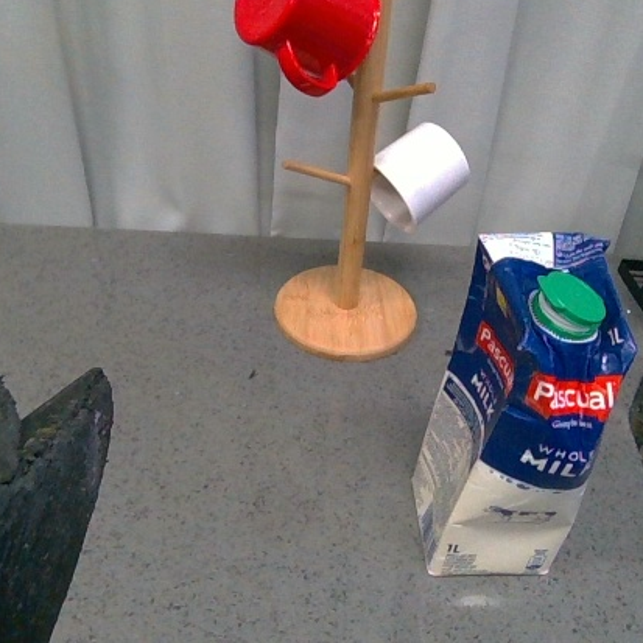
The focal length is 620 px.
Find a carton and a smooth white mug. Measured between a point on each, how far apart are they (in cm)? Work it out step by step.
Carton: at (527, 411), depth ≈ 28.1 cm
Smooth white mug: at (422, 175), depth ≈ 49.4 cm
Gap across the image ≈ 14.3 cm
Depth gap = 49.4 - 28.1 = 21.3 cm
Distance = √(gap across the image² + depth gap²) = √(14.3² + 21.3²) = 25.7 cm
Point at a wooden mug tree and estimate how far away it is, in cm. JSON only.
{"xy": [349, 175], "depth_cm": 49.5}
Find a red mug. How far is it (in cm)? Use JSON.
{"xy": [309, 13], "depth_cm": 37.4}
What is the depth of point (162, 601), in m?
0.350
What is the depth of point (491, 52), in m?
0.576
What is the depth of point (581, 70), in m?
0.595
